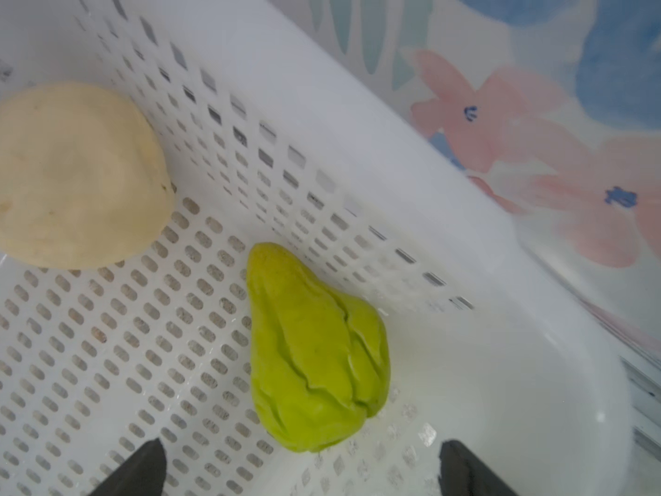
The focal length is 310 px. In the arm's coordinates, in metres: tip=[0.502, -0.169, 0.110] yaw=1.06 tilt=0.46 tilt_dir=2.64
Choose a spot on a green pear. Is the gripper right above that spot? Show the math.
Green pear: at (315, 349)
Spot straight below the gripper: (309, 421)
Offset right in the image: about 0.002 m
Offset up in the image: about 0.025 m
Image right, in the arm's axes = (cos(yaw), sin(yaw)) = (cos(1.06), sin(1.06)) = (0.489, 0.872)
Image up, in the arm's axes = (-sin(yaw), cos(yaw)) = (-0.872, 0.489)
Move = offset right * image right + offset up * image up = 0.002 * (0.489, 0.872) + 0.025 * (-0.872, 0.489) = (-0.021, 0.014) m
New position = tip + move = (0.502, -0.169) + (-0.021, 0.014) = (0.481, -0.155) m
Distance to move = sqrt((-0.021)^2 + 0.014^2) = 0.025 m
Lined up (within 0.02 m)? 0.025 >= 0.02, so no
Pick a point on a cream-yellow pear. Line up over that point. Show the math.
Cream-yellow pear: at (68, 174)
Spot straight below the gripper: (309, 421)
Offset right in the image: about -0.091 m
Offset up in the image: about 0.087 m
Image right, in the arm's axes = (cos(yaw), sin(yaw)) = (cos(1.06), sin(1.06)) = (0.489, 0.872)
Image up, in the arm's axes = (-sin(yaw), cos(yaw)) = (-0.872, 0.489)
Move = offset right * image right + offset up * image up = -0.091 * (0.489, 0.872) + 0.087 * (-0.872, 0.489) = (-0.120, -0.037) m
New position = tip + move = (0.502, -0.169) + (-0.120, -0.037) = (0.382, -0.206) m
Distance to move = sqrt((-0.120)^2 + (-0.037)^2) = 0.126 m
Lined up before moving (within 0.02 m)? 0.126 >= 0.02, so no
